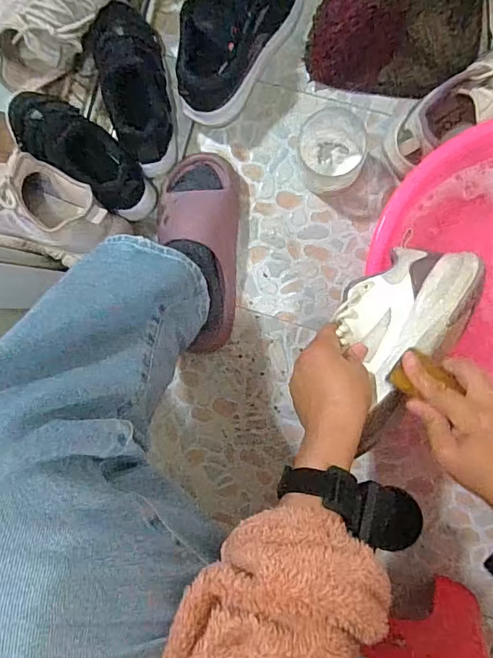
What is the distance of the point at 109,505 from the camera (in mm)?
309

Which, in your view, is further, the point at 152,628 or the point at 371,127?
the point at 371,127

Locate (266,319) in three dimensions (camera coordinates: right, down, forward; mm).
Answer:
(28, -13, 671)

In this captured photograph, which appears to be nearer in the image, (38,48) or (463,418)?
(463,418)

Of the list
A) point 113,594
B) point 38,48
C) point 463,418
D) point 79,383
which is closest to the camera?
point 113,594

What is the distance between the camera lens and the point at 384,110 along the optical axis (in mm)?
637

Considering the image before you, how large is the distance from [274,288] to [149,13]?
0.41 meters

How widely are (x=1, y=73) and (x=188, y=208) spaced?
298mm

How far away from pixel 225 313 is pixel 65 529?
41.0 cm

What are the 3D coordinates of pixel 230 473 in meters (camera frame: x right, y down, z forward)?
(-0.023, 0.204, 0.684)

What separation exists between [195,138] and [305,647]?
60.1cm

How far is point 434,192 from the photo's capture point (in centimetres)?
57.5

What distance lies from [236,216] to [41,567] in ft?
1.63

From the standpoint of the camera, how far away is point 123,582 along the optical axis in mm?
292

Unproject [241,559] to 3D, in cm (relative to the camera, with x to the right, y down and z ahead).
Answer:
(-0.3, 14.7, 31.0)

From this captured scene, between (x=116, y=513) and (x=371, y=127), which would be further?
(x=371, y=127)

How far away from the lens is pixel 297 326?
666 mm

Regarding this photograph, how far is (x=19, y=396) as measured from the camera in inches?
12.47

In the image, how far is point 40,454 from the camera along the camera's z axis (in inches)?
11.29

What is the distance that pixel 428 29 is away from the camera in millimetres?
582

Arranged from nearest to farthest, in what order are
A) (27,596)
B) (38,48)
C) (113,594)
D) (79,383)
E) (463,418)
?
(27,596)
(113,594)
(79,383)
(463,418)
(38,48)

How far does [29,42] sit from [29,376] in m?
0.44

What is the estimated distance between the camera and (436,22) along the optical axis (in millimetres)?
579
